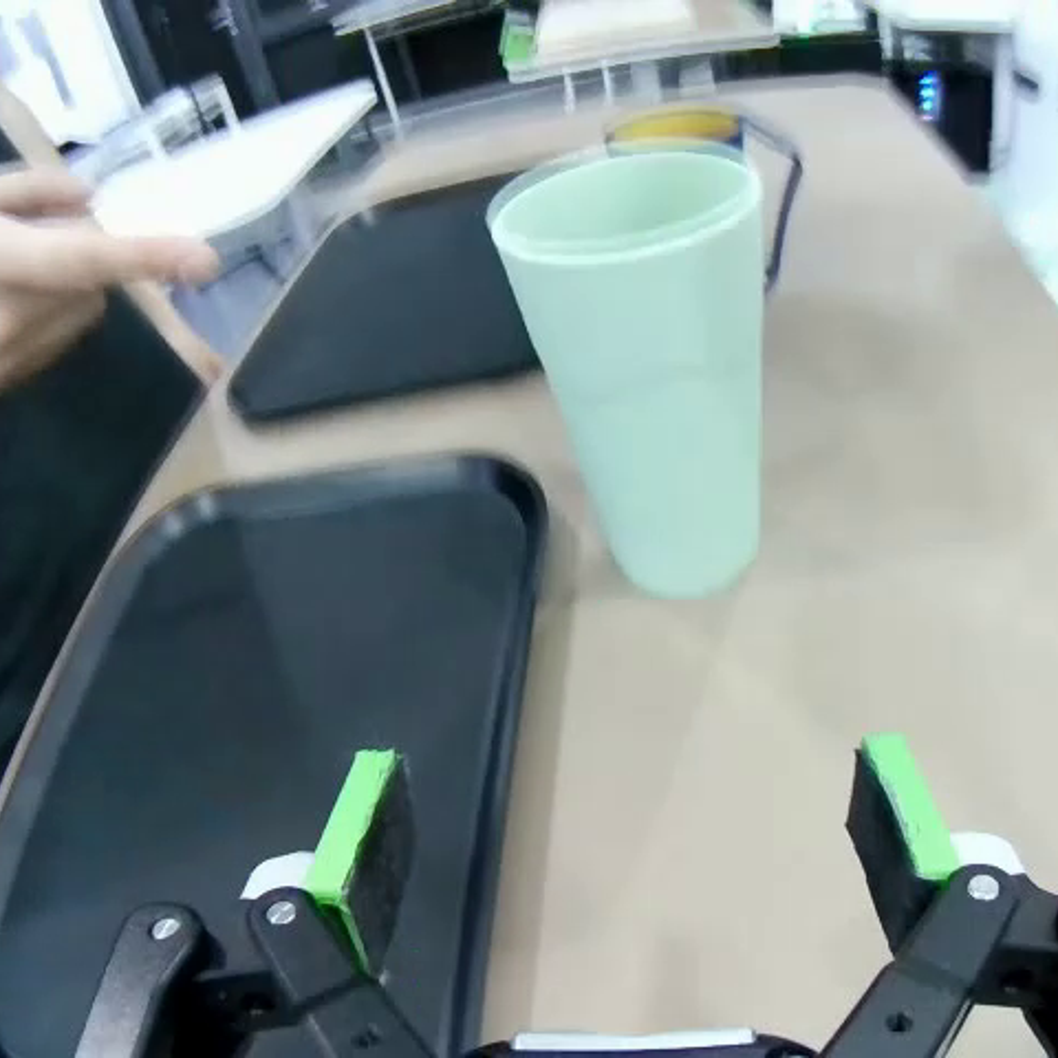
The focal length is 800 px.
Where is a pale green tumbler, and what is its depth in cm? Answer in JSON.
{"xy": [629, 252], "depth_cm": 21.1}
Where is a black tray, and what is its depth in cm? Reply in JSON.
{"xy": [287, 627], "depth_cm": 34.8}
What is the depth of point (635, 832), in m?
0.259
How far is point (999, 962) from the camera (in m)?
0.088
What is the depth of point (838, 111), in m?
0.732
